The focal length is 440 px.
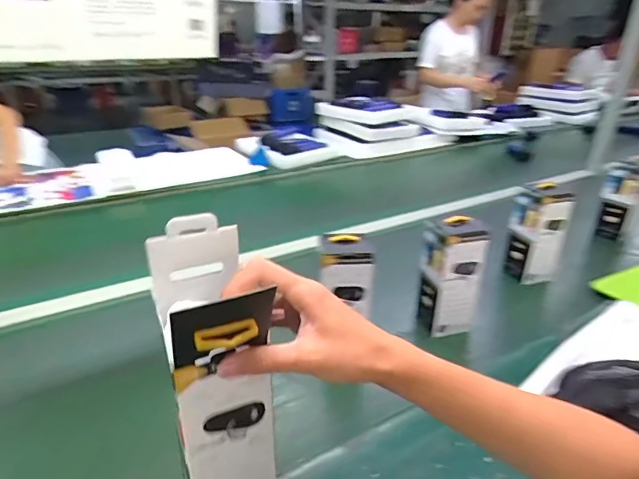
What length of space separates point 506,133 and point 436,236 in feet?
5.678

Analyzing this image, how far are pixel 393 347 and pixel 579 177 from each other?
163.3 centimetres

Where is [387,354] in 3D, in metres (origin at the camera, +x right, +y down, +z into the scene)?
(0.055, 0.092, 0.350)

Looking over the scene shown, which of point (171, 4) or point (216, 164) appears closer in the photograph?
point (171, 4)

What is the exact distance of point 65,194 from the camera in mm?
1348

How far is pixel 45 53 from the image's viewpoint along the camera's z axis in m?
0.783

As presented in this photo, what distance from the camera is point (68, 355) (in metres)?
0.703

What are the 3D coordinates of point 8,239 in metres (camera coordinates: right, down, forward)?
(-0.846, -0.001, 1.186)

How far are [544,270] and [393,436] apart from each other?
57.4 centimetres

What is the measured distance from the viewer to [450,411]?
1.209ft

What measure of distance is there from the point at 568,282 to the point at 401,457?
623mm

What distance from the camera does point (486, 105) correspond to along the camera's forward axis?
2.458 metres

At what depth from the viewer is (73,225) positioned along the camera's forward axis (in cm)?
129.2

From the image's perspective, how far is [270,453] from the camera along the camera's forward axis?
382mm

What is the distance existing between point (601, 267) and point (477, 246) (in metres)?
0.626

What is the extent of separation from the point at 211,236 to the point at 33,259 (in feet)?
3.767

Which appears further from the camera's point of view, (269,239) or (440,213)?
(269,239)

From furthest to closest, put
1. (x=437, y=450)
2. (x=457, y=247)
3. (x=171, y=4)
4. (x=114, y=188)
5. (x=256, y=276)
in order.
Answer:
(x=114, y=188) → (x=171, y=4) → (x=457, y=247) → (x=437, y=450) → (x=256, y=276)

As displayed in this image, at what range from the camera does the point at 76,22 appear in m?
0.772

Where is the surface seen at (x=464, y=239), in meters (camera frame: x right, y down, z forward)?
(0.230, 0.001, 0.691)

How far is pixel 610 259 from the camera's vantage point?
110.6 cm

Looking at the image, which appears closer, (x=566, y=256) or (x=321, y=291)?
(x=321, y=291)

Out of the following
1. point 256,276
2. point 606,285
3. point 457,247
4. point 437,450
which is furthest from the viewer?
point 606,285
